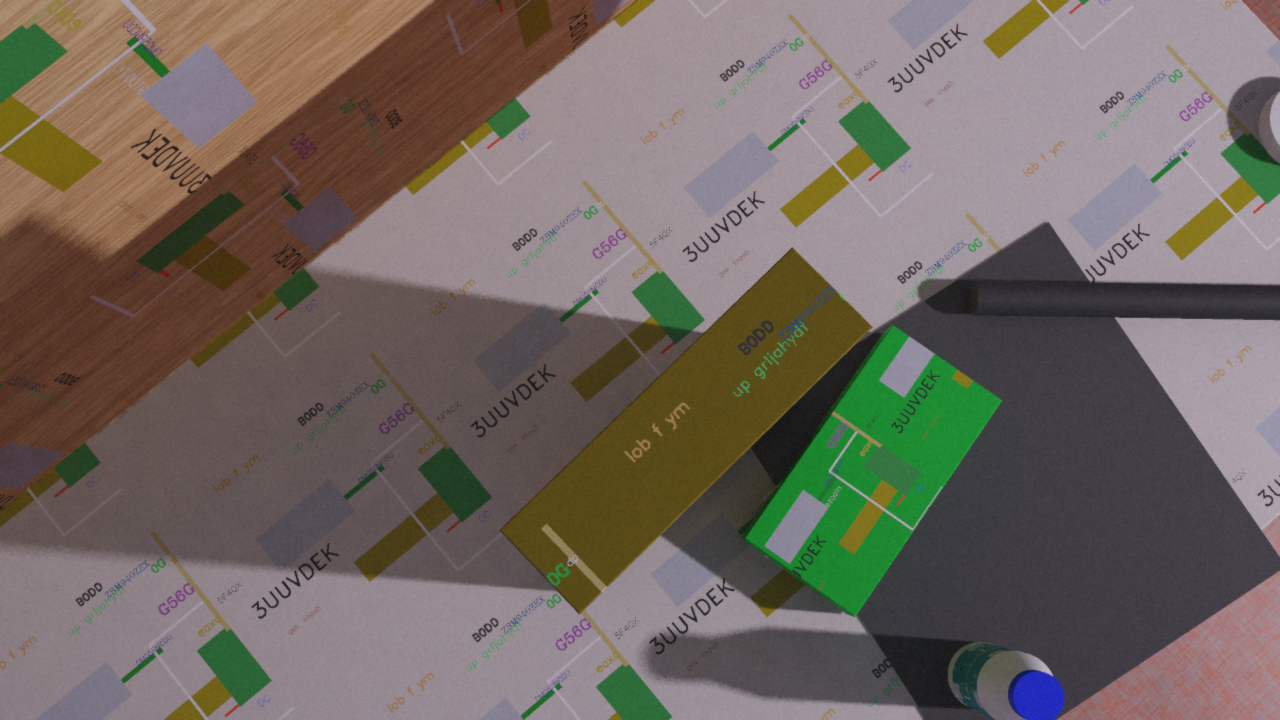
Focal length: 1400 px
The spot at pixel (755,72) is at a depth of 103.4 cm.
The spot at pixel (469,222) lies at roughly 101.9 cm from the camera.
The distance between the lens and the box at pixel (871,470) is 95.2 cm.
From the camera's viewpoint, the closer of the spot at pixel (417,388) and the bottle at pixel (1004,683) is the bottle at pixel (1004,683).
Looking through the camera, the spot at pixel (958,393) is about 95.9 cm away.
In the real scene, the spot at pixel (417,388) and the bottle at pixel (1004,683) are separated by 44.5 cm, point to point.
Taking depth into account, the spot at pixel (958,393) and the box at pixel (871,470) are 8.0 cm apart.
